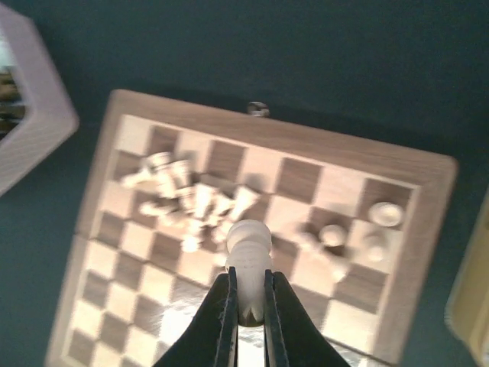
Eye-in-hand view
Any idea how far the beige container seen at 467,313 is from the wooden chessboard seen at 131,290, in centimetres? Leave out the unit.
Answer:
25.2
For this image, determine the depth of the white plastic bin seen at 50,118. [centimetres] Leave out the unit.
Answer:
30.0
